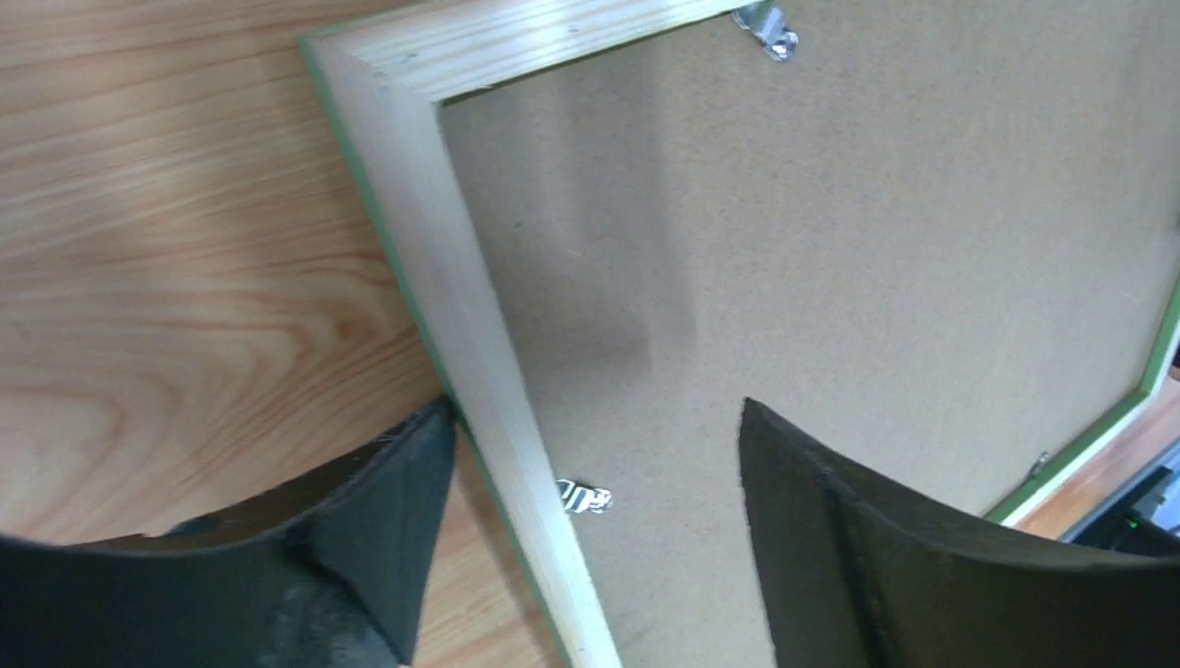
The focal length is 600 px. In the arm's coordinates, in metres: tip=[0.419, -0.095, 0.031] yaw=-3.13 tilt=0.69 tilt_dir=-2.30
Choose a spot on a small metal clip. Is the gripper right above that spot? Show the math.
Small metal clip: pixel (583, 497)
Going straight down, the gripper lands at: (572, 389)
Error right in the image ~ 0.004 m
Error up in the image ~ -0.036 m
Image right, in the arm's axes = (cos(yaw), sin(yaw)) = (cos(-3.13), sin(-3.13)) = (-1.000, -0.012)
Image up, in the arm's axes = (-sin(yaw), cos(yaw)) = (0.012, -1.000)
Move = error right * image right + error up * image up = 0.004 * (-1.000, -0.012) + (-0.036) * (0.012, -1.000) = (-0.004, 0.036) m
Goal = tip + move = (0.419, -0.095) + (-0.004, 0.036) = (0.415, -0.059) m
Length of the move = sqrt((-0.004)**2 + 0.036**2) = 0.036 m
Lined up (within 0.02 m)? 0.036 >= 0.02, so no
